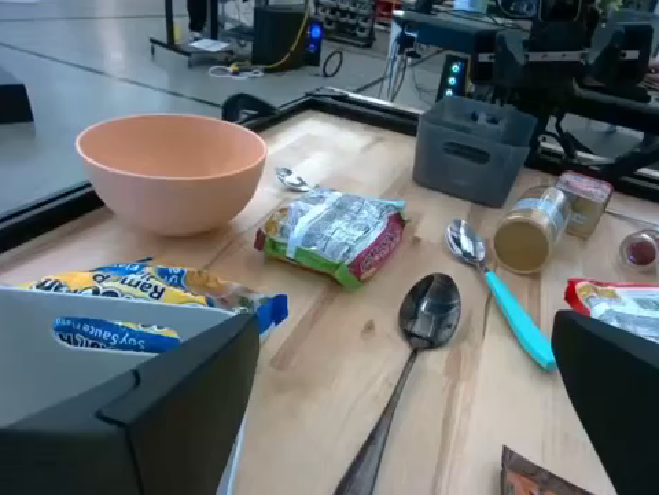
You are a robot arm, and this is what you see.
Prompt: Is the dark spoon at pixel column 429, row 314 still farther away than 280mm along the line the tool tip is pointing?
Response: no

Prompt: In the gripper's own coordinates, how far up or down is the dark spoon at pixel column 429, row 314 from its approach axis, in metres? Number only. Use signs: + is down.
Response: 0.103

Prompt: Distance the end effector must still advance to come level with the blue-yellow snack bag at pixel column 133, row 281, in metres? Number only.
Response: 0.127

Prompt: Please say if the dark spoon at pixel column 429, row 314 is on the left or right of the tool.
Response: right

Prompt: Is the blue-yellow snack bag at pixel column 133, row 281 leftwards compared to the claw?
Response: yes

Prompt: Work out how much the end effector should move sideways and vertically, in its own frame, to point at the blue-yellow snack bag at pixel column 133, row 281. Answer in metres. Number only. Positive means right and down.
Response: [-0.140, 0.044]

